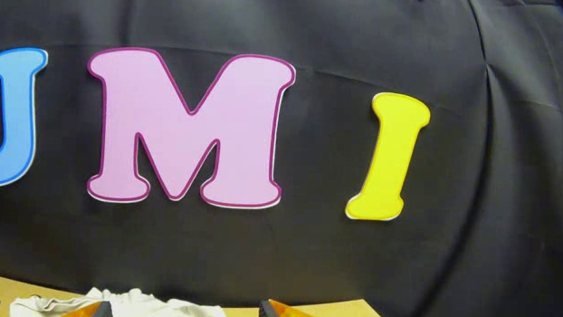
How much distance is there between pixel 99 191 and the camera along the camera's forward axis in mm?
436

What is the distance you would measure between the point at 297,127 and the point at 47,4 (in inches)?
20.71

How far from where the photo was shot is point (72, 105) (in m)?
0.388

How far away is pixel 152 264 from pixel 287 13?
629 mm

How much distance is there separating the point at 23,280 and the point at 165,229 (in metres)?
0.450

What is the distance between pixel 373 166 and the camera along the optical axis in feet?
1.933

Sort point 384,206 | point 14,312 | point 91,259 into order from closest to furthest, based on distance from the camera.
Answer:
point 14,312 → point 91,259 → point 384,206

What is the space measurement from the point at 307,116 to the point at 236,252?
33.4 cm

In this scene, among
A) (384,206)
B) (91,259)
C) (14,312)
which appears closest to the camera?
(14,312)

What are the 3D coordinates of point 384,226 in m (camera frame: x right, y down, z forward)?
(0.256, 0.171, 0.650)

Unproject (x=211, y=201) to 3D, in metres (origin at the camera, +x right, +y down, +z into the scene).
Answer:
(-0.126, 0.089, 0.508)

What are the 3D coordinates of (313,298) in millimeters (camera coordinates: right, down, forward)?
(111, 398, 676)

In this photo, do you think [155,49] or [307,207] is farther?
[307,207]

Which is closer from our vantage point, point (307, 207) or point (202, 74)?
point (202, 74)

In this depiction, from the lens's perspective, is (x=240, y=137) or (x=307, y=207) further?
(x=307, y=207)

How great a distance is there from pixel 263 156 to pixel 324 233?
241 mm

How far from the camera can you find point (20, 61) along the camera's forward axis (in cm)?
32.4

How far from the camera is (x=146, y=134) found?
1.451ft

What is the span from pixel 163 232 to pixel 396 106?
0.555m

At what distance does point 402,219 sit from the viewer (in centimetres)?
66.0

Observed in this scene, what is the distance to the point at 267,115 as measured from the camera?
501 mm

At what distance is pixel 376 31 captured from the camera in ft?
1.734

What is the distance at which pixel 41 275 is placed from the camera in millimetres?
459
